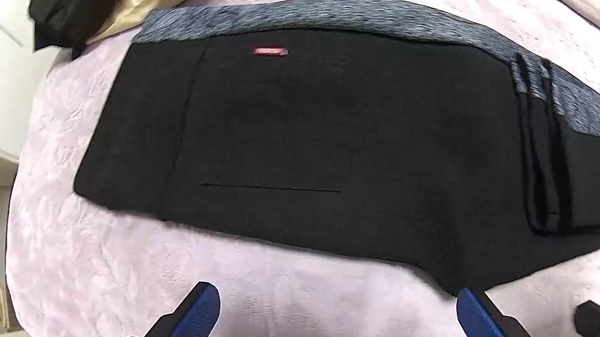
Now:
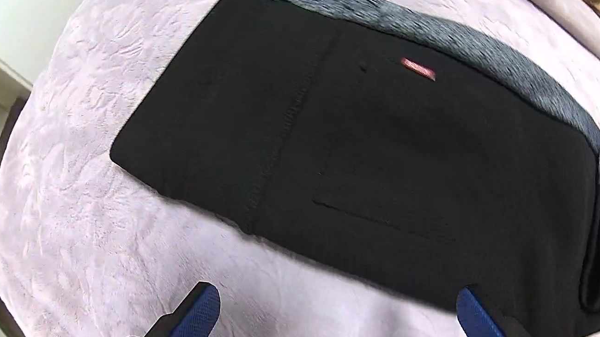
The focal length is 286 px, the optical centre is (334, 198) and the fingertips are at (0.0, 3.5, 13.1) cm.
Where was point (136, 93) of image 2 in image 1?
[86, 143]
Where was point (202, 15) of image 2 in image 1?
[116, 72]
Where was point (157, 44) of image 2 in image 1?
[93, 103]
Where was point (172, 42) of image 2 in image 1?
[102, 98]
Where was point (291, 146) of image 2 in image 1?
[180, 147]
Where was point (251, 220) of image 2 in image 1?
[159, 209]
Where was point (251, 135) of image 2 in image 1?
[154, 148]
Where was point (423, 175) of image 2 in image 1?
[291, 138]
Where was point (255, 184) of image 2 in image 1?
[161, 183]
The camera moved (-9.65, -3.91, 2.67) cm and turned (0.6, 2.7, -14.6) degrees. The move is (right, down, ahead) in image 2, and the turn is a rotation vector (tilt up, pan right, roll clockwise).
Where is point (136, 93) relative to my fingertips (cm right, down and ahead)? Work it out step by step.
Match in image 1: (86, 143)
Lens distortion: too large to triangulate
Estimated depth ≈ 18.7 cm
Right of the camera ≈ -16.7 cm
Down from the camera ≈ -8.8 cm
Offset = (right, down, depth) - fingertips = (-16.7, -8.8, 18.7) - (0.0, 3.5, 13.1) = (-16.7, -12.3, 5.6) cm
Would closing now pinch that exact spot? no
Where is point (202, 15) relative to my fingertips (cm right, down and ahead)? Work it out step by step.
Match in image 1: (116, 72)
Lens distortion: too large to triangulate
Estimated depth ≈ 20.6 cm
Right of the camera ≈ -12.4 cm
Down from the camera ≈ -17.1 cm
Offset = (right, down, depth) - fingertips = (-12.4, -17.1, 20.6) - (0.0, 3.5, 13.1) = (-12.4, -20.6, 7.5) cm
Would closing now pinch that exact spot? no
